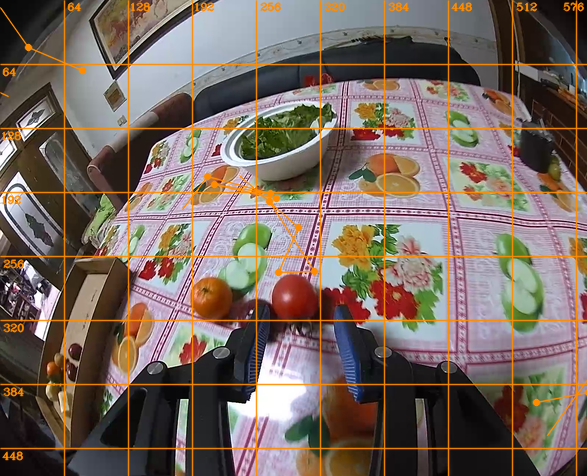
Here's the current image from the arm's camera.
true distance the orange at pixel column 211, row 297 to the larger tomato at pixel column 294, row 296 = 68 millimeters
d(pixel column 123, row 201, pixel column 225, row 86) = 986 millimeters
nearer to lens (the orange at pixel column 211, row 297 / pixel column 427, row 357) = pixel column 427, row 357
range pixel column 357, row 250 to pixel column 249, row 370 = 133 millimeters
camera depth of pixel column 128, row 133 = 1035 millimeters
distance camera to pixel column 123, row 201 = 1079 millimeters
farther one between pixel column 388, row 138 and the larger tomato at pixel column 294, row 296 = pixel column 388, row 138
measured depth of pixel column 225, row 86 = 1234 millimeters
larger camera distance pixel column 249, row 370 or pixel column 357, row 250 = pixel column 357, row 250
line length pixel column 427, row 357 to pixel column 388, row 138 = 266 millimeters
